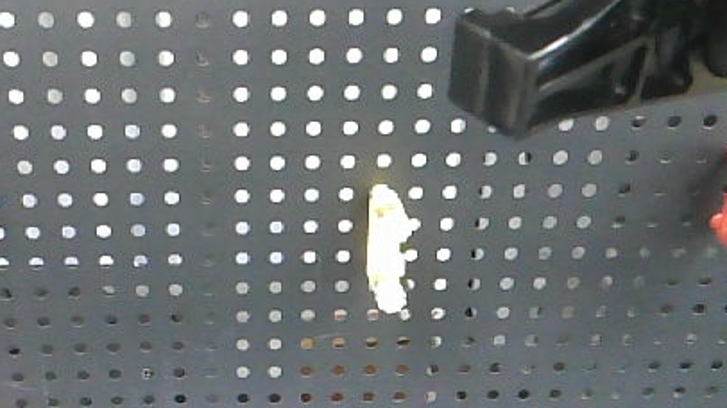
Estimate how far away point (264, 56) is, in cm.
36.9
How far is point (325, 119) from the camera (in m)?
0.382
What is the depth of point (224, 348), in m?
0.434
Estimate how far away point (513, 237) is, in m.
0.411
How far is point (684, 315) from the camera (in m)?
0.433
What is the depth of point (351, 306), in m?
0.424
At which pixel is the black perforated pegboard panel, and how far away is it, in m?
(92, 260), 0.408 m
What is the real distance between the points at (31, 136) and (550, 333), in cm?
26.5
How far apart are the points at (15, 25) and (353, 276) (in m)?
0.186
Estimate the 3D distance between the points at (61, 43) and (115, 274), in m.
0.108
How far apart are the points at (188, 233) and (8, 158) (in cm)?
8.6
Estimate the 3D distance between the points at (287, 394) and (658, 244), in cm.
19.2
